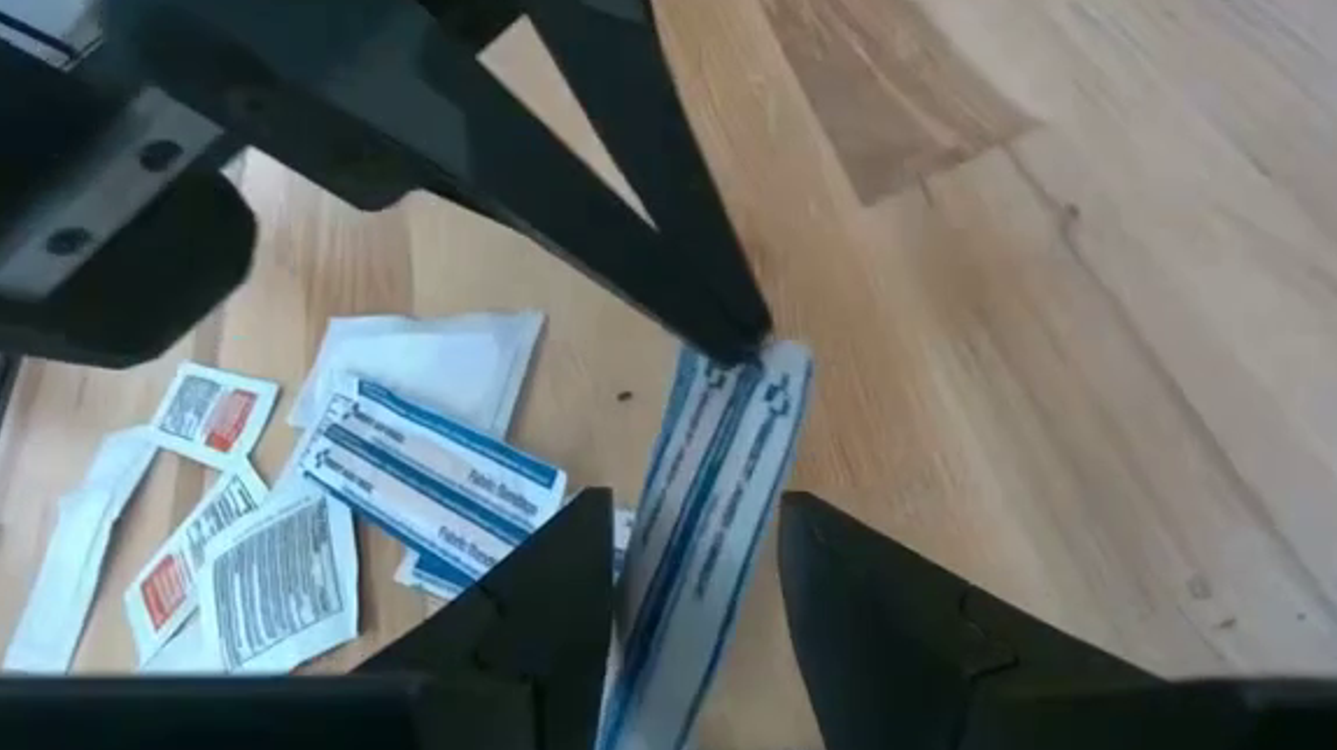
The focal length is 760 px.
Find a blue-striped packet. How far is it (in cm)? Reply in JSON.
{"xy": [434, 480], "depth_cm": 19.9}
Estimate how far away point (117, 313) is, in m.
0.135
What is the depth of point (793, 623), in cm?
9.8
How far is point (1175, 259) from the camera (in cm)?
14.1
